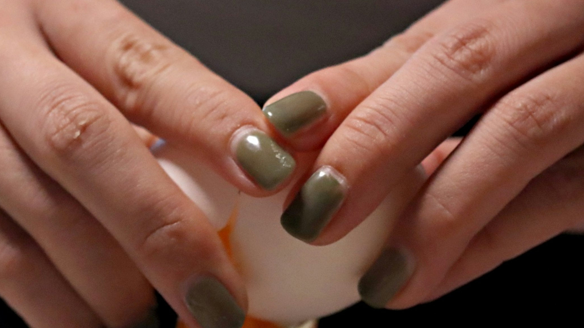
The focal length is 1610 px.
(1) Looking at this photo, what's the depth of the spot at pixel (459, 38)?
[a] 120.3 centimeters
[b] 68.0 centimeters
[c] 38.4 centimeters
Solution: [c]
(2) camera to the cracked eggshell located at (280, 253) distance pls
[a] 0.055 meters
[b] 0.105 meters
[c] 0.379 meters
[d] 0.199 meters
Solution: [c]
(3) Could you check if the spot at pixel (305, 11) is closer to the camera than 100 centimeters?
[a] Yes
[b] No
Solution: [a]
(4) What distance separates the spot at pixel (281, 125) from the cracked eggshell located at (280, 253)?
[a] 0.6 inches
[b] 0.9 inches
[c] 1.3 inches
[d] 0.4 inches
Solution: [c]
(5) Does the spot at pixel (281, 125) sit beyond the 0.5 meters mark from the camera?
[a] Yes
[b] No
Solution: [b]
